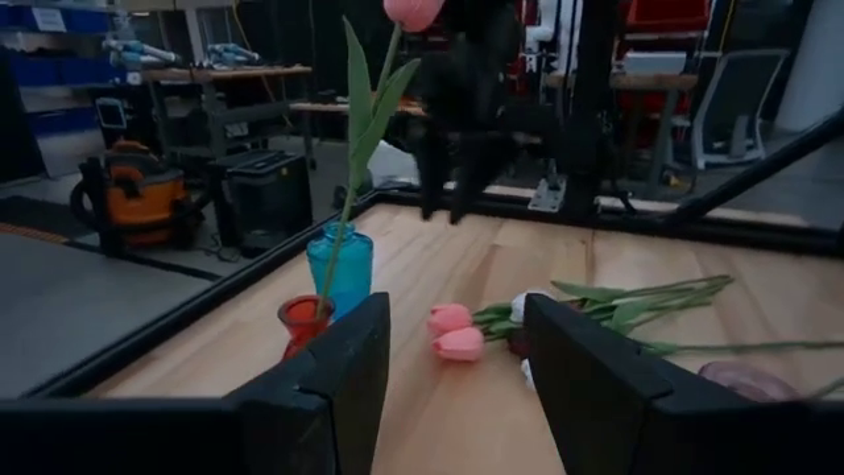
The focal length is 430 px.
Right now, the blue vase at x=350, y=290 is 35.3 centimetres from the gripper tips.
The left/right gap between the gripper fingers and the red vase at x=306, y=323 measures 8.7 centimetres left.
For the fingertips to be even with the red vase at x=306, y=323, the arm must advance 14.4 centimetres.
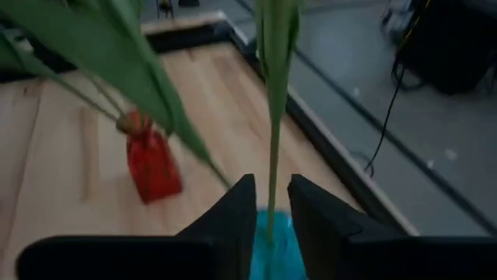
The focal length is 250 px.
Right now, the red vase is 20.6 centimetres from the gripper tips.
